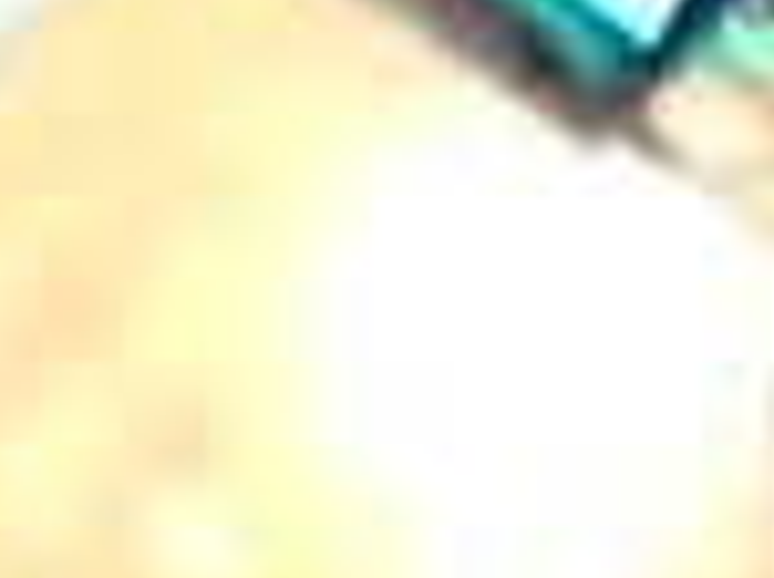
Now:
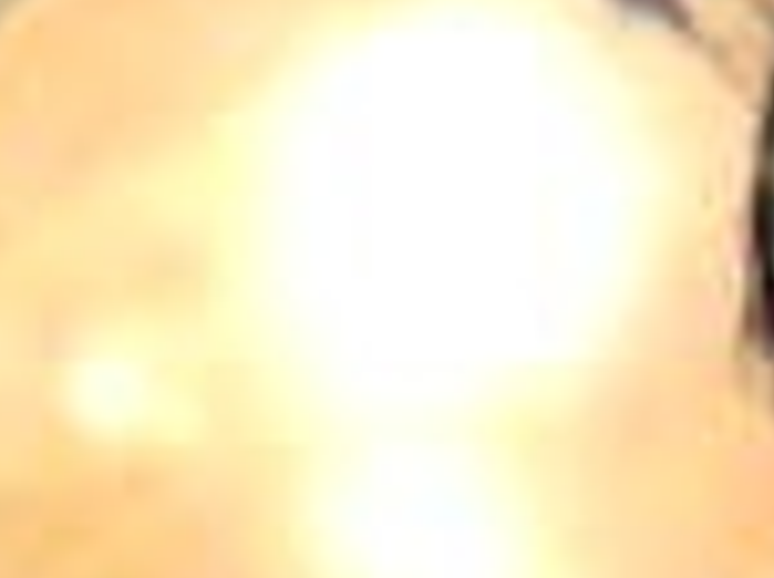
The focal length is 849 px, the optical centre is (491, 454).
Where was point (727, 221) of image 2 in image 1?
[763, 428]
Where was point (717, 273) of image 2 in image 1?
[756, 507]
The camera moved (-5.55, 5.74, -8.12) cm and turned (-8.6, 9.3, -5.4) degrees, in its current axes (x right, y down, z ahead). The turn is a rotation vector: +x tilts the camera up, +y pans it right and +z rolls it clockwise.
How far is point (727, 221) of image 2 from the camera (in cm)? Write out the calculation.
Match in image 1: (763, 428)
Lens distortion: too large to triangulate
Estimated depth ≈ 33.9 cm
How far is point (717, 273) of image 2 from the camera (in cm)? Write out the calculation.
Match in image 1: (756, 507)
Lens distortion: too large to triangulate
Estimated depth ≈ 33.6 cm
